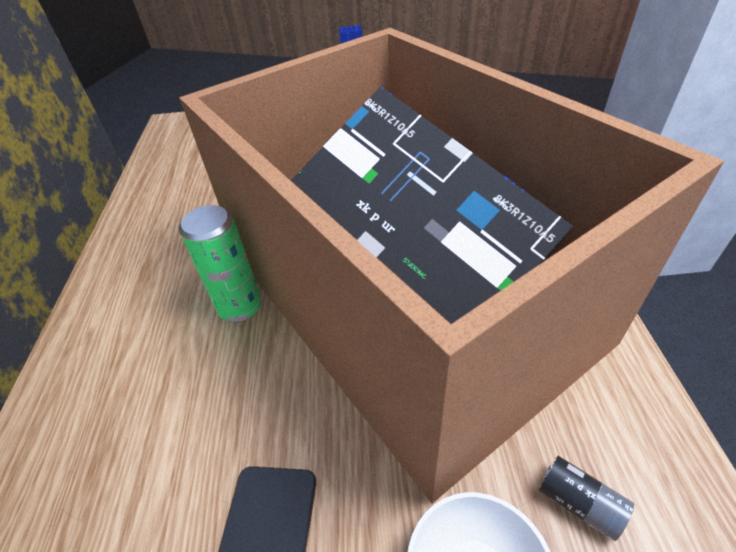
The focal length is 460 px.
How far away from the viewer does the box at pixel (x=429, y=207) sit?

around 16.3 inches

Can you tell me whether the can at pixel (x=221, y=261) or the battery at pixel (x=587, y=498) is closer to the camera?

the battery

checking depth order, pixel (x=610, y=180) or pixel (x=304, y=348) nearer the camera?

pixel (x=610, y=180)

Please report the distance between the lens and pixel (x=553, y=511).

around 14.8 inches

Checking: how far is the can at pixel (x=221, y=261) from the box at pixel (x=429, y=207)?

around 8.4 inches

